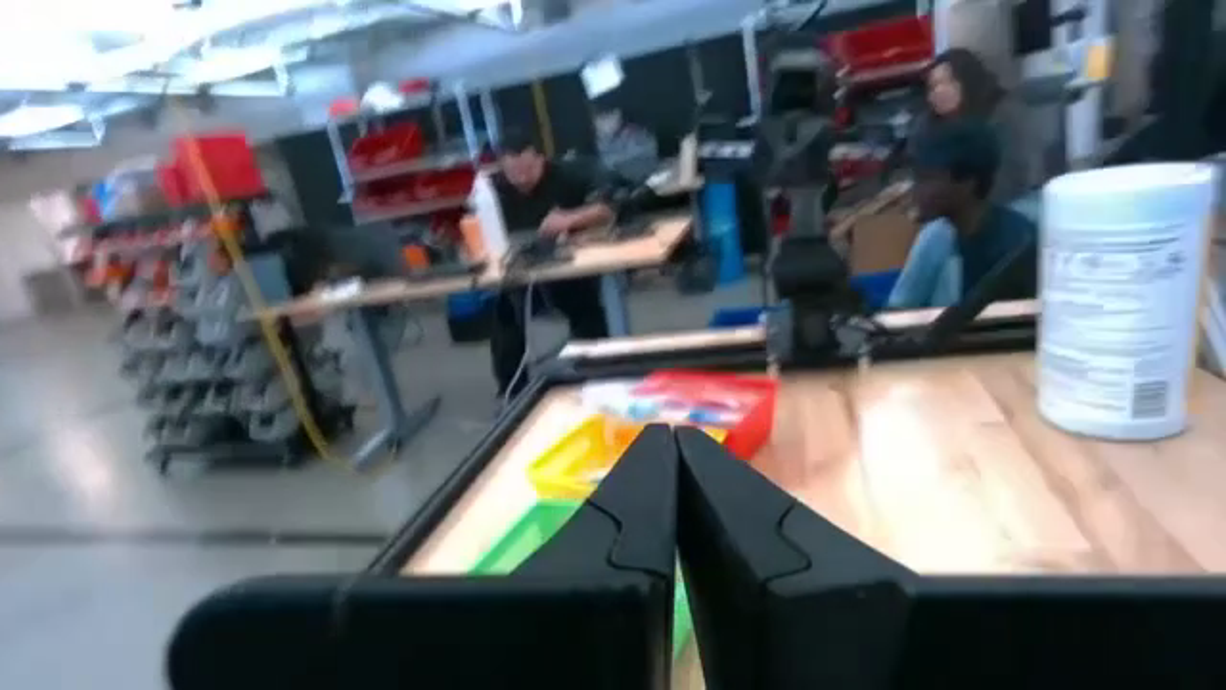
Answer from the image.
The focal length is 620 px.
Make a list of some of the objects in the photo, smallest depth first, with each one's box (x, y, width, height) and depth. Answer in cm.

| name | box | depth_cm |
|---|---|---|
| white plastic canister | [1038, 163, 178, 278] | 46.1 |
| wooden workbench | [402, 353, 824, 222] | 52.8 |
| yellow plastic bin | [527, 414, 199, 86] | 59.9 |
| red storage box | [634, 370, 144, 92] | 63.3 |
| wooden workbench | [253, 215, 439, 103] | 221.3 |
| white bottle | [469, 171, 39, 93] | 253.1 |
| red plastic bin | [170, 132, 89, 42] | 258.6 |
| red storage box | [172, 132, 94, 69] | 261.1 |
| blue trash bin | [701, 182, 44, 102] | 370.6 |
| red storage box | [828, 15, 107, 67] | 389.8 |
| red storage box | [349, 123, 76, 49] | 495.7 |
| red storage box | [414, 167, 61, 34] | 496.0 |

